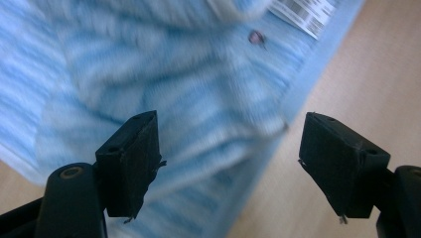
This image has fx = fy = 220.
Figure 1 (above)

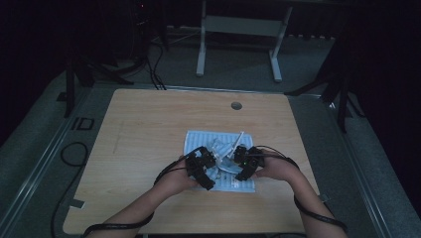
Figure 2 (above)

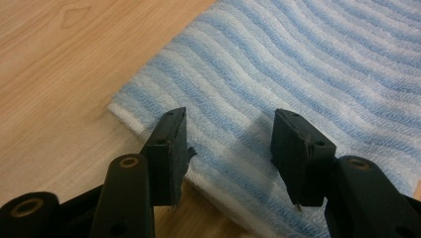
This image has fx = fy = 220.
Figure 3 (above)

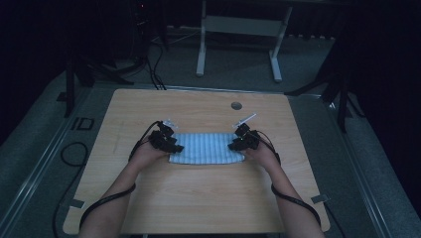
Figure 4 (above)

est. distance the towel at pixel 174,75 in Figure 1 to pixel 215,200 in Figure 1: 3.5 in
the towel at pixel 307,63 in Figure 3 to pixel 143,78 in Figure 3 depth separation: 1.1 in
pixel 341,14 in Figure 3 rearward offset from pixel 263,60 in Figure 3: 1.3 in
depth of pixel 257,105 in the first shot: 5.0 in
